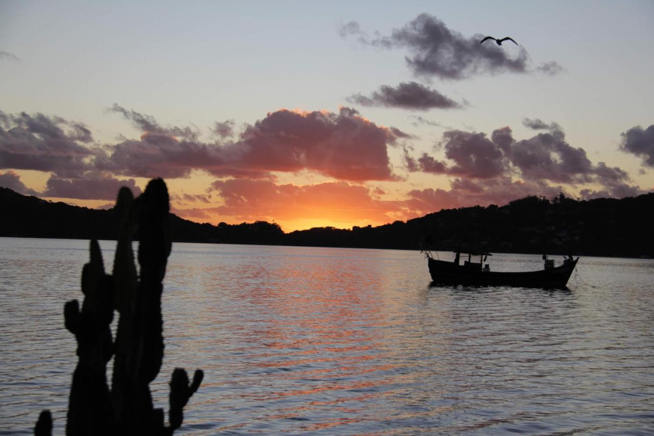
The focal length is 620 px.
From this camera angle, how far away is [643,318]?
160 ft

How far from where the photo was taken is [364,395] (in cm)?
1988

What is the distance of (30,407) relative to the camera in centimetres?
1738

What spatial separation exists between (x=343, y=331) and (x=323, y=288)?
4083cm

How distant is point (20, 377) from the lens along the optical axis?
68.5ft

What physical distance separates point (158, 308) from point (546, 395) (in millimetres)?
16619

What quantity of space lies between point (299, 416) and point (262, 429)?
1472 millimetres

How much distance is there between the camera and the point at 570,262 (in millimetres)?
79125

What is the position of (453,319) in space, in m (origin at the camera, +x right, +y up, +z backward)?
(9.06, -7.25, -44.09)

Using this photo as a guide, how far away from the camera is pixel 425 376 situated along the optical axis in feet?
75.7

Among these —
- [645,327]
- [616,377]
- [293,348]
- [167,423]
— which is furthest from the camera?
[645,327]

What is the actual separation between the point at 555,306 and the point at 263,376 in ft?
139

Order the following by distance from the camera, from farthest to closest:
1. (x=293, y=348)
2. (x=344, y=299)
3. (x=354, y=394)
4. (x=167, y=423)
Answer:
(x=344, y=299), (x=293, y=348), (x=354, y=394), (x=167, y=423)

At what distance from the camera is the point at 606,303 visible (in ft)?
209

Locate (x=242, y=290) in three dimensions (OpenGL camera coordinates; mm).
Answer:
(-9291, -7963, -68312)

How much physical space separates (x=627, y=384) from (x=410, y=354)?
911 cm

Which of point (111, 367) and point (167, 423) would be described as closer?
point (167, 423)

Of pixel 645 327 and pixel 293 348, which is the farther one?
pixel 645 327

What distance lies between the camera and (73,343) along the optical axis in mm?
28109

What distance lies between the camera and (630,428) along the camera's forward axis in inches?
665

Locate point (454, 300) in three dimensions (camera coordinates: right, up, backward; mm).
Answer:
(12712, -8203, -61625)

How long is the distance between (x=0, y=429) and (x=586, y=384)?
18890 millimetres
